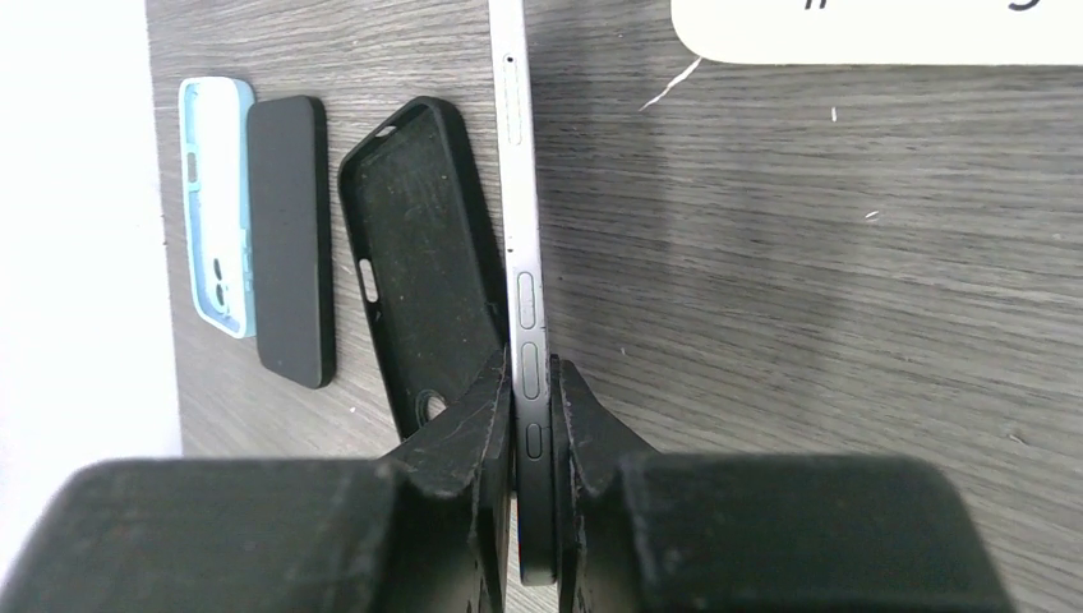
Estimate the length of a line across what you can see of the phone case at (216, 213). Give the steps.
True size ≈ 15.5 cm
Opposite edges: (216, 77), (217, 327)
Size in pixels = sqrt((217 - 216)^2 + (327 - 77)^2) = 250 px
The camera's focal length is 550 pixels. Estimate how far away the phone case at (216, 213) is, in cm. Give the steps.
Depth = focal length * true size / size in pixels = 550 * 15.5 / 250 = 34.1 cm
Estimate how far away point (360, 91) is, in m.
0.241
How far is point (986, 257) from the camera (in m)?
0.113
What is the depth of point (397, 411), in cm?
24.3
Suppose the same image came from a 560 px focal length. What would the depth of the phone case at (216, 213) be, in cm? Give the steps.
Depth = focal length * true size / size in pixels = 560 * 15.5 / 250 = 34.7 cm
